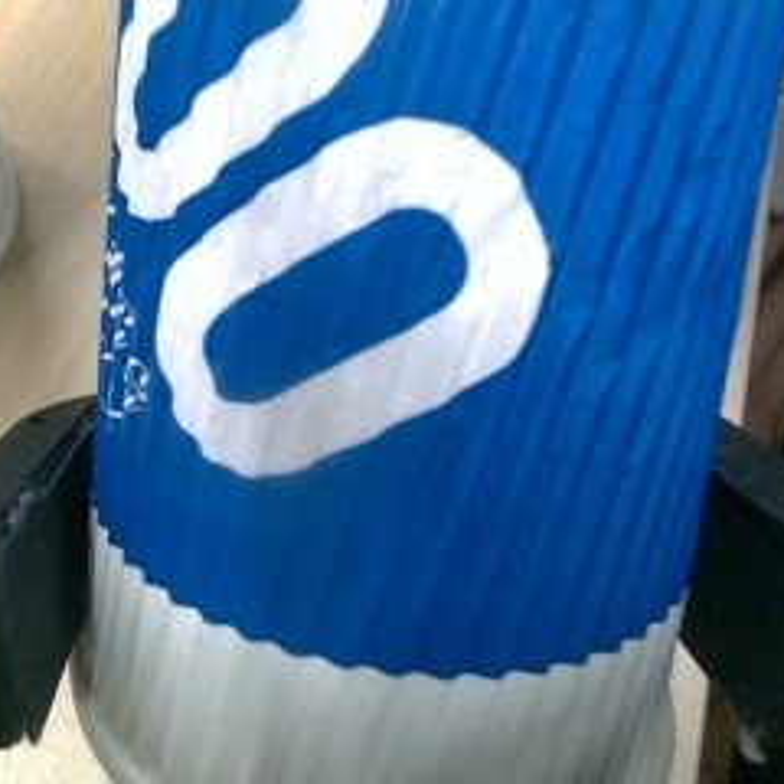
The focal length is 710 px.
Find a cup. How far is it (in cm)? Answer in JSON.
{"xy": [436, 184], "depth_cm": 4.5}
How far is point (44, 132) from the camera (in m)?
0.19
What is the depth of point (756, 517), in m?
0.07
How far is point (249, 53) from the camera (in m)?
0.05
